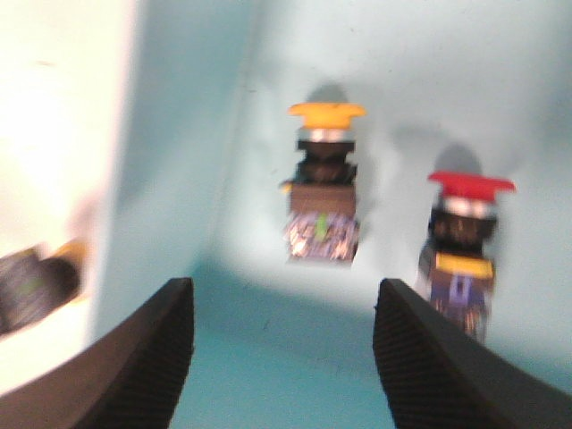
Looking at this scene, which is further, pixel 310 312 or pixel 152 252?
pixel 310 312

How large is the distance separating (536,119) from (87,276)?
0.857 feet

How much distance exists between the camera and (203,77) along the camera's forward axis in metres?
0.202

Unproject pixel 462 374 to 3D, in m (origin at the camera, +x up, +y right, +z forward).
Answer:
(-0.028, 0.029, 0.072)

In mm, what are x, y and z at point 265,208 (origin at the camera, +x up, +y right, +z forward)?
(-3, -10, 252)

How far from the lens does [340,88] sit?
239 millimetres

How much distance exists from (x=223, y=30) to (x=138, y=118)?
7.4cm

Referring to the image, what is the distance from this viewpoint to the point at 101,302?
169 millimetres

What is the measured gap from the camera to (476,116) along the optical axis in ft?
0.756

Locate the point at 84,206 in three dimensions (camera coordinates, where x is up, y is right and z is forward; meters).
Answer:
(-0.002, -0.123, 0.275)

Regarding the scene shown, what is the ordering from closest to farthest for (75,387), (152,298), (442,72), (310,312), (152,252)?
(75,387)
(152,298)
(152,252)
(442,72)
(310,312)

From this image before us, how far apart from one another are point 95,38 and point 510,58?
0.232 metres

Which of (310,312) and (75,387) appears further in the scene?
(310,312)

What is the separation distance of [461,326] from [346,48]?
0.499ft

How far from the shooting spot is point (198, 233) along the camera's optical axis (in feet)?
0.802

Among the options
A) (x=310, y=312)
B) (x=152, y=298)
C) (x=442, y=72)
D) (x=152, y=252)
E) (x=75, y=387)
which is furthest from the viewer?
(x=310, y=312)

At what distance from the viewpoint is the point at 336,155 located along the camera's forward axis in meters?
0.213

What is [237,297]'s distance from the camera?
258 mm

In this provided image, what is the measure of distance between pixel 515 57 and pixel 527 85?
15mm

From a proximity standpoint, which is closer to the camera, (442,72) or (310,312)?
(442,72)

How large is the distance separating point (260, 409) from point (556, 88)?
0.213 m

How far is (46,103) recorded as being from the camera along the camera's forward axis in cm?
27.4

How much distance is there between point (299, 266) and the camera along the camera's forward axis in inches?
9.92
